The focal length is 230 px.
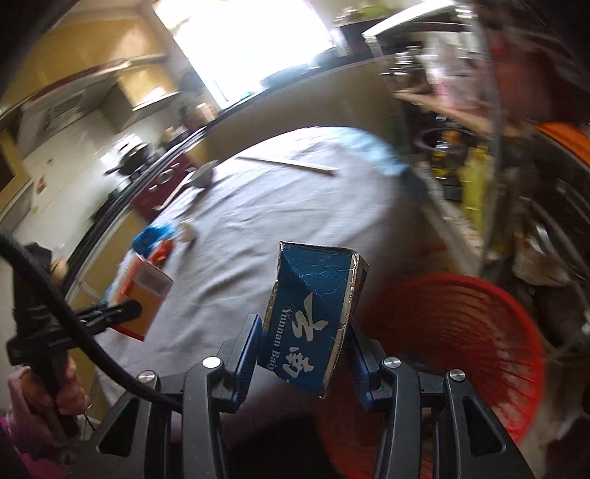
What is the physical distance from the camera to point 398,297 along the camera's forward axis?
0.236m

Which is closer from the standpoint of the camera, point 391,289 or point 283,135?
point 391,289

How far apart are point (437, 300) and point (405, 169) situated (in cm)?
18.6

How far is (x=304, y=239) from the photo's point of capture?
280 millimetres

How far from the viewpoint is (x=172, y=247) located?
1.542 ft

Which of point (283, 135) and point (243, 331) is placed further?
point (283, 135)

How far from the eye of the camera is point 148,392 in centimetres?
5.1

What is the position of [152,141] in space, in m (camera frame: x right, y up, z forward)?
(-1.326, 1.078, 1.534)

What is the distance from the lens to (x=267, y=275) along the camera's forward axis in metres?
0.266

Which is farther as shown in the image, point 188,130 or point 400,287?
point 188,130

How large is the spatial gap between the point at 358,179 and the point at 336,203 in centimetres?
4.7

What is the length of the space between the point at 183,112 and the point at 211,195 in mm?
1821

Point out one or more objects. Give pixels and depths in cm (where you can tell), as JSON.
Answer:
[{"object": "crumpled blue carton", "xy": [313, 313], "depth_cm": 9.4}, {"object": "red plastic basket", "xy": [460, 342]}]

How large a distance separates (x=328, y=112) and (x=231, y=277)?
1.457 metres

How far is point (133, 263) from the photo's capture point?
182mm

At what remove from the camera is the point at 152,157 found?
1.168m

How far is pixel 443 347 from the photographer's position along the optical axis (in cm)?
24.5

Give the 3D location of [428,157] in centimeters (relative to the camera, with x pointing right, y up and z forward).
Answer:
(51.0, 40.2, 72.2)
